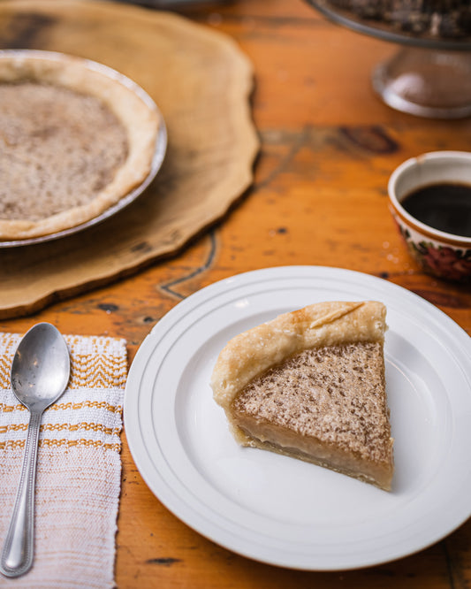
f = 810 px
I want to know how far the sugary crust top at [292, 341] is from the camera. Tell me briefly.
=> Estimated at 17.6 inches.
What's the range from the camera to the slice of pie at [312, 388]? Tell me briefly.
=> It's about 17.1 inches away.
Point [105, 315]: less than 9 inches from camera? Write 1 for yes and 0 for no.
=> 0
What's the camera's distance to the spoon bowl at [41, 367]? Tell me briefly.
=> Roughly 18.1 inches.
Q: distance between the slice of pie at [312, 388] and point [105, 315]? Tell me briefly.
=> Approximately 5.7 inches.
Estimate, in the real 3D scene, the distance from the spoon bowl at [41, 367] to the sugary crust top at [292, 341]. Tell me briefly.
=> I'd say 5.6 inches.
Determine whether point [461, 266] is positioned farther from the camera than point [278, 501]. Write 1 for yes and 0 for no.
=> 1
